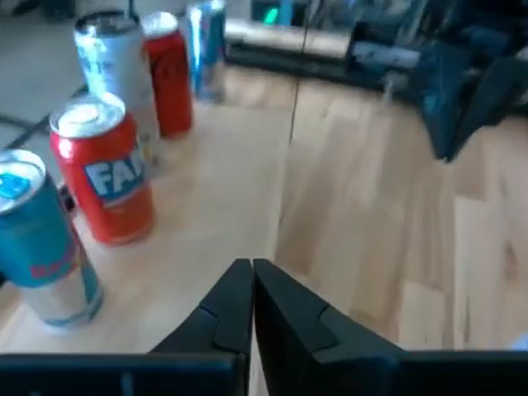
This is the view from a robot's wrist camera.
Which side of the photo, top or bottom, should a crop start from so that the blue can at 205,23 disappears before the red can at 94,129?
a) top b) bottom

a

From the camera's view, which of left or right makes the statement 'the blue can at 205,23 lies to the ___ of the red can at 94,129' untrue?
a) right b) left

b

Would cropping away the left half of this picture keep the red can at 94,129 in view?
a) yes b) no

b

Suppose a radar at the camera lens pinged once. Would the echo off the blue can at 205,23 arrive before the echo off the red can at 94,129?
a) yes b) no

b

